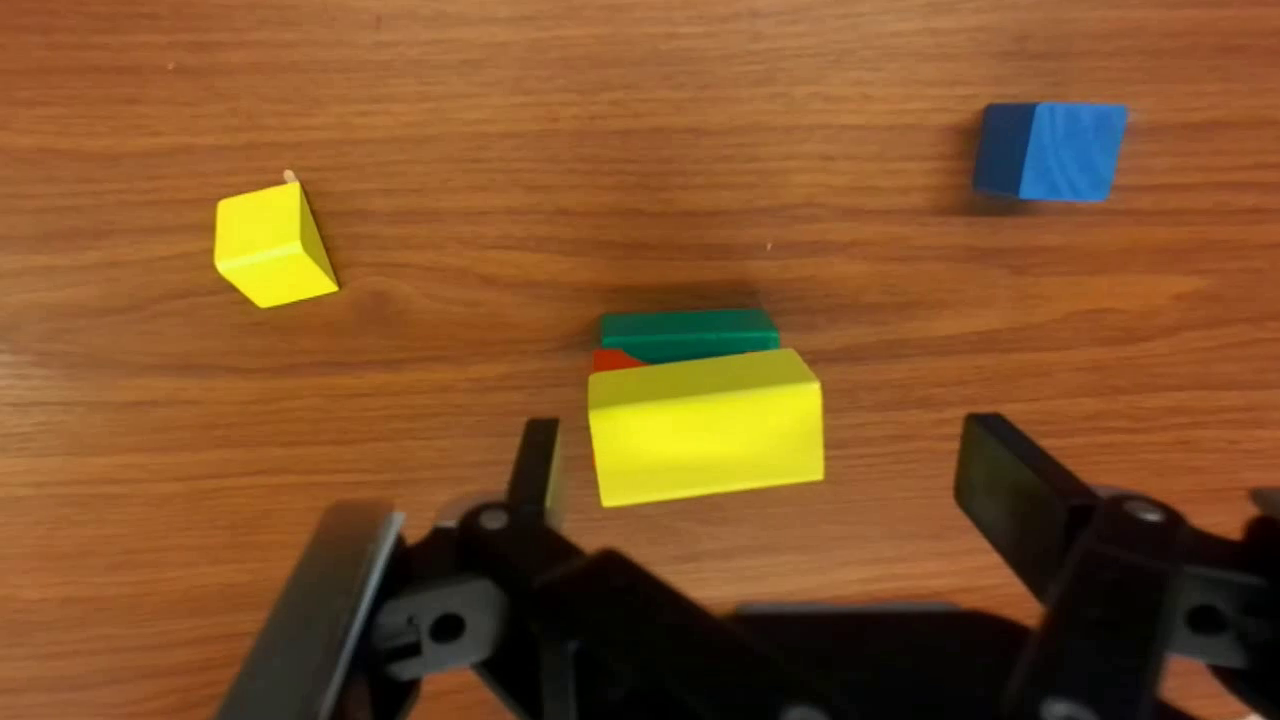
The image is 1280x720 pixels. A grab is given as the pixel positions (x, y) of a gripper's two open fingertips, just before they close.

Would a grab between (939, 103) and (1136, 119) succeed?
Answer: Yes

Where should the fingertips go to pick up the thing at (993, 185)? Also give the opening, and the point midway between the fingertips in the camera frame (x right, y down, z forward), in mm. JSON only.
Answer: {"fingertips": [[936, 157], [1118, 164]], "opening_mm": 64, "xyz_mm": [132, -69, 251]}

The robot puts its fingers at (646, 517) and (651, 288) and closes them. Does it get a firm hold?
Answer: Yes

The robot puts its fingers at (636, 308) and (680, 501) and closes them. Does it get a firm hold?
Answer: Yes

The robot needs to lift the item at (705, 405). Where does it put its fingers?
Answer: [[554, 433], [837, 386]]

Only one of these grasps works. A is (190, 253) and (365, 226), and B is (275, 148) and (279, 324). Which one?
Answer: A

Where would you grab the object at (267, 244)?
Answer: [[209, 267], [351, 228]]

